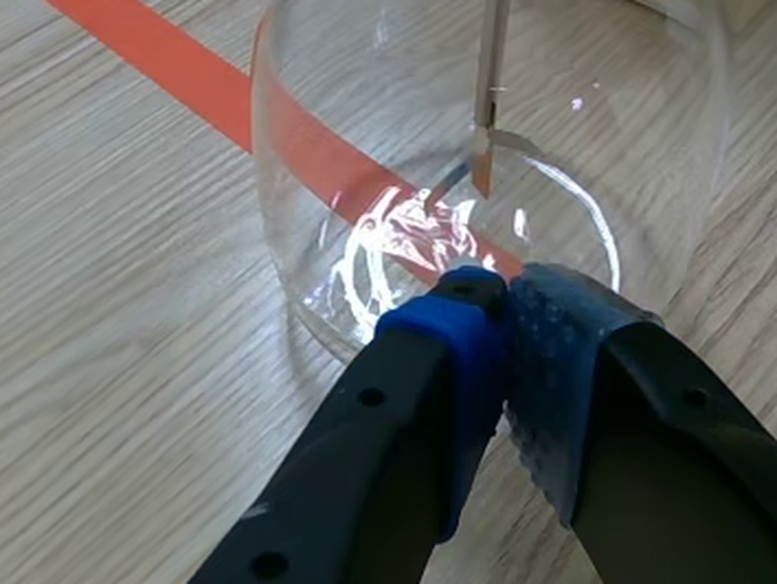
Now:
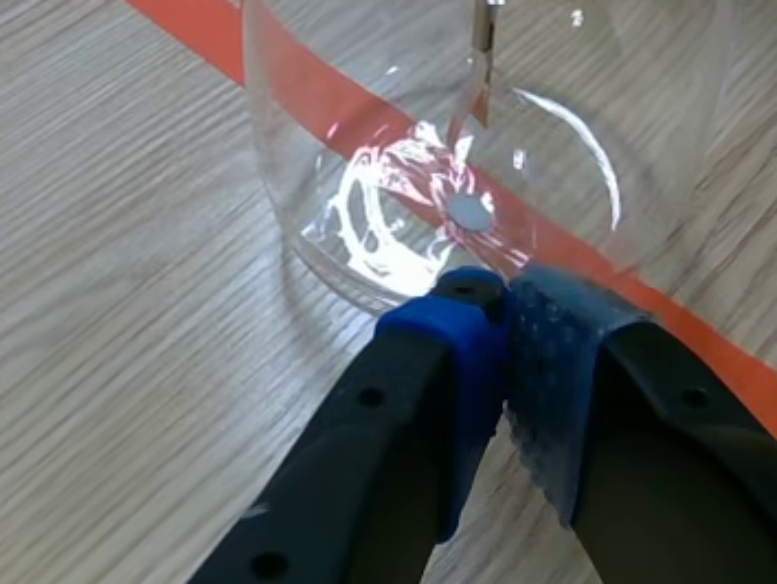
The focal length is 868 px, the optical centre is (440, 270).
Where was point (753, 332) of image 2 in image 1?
[753, 395]
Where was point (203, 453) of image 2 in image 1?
[210, 521]
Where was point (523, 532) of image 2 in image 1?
out of view
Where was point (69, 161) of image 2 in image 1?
[79, 226]
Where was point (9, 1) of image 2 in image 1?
[22, 66]
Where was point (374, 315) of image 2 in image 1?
hidden
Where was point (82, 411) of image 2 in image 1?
[91, 479]
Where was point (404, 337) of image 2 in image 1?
on the gripper
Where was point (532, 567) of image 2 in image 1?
out of view
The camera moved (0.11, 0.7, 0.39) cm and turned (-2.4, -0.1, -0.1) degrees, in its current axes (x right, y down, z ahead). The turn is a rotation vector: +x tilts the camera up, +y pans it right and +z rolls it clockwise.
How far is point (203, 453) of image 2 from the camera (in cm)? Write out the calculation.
Same point in image 1: (210, 521)
Lens distortion: small
Without the rotation = (210, 521) rotated by (2.4, 0.1, 0.1) degrees = (214, 482)
Parallax in y = 482 - 453 = 29 px
Pixels from centre = 482 - 270 = 212 px
Depth = (focal length * move down - pixels from centre * move ahead) / parallax = (868 * 0.7 - 212 * 0.39) / 29 = (607.6 - 82.68) / 29 = 524.92 / 29 = 18.1 cm
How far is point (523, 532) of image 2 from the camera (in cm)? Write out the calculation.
Same point in image 1: out of view, so can't triangulate
Depth: about 16.6 cm
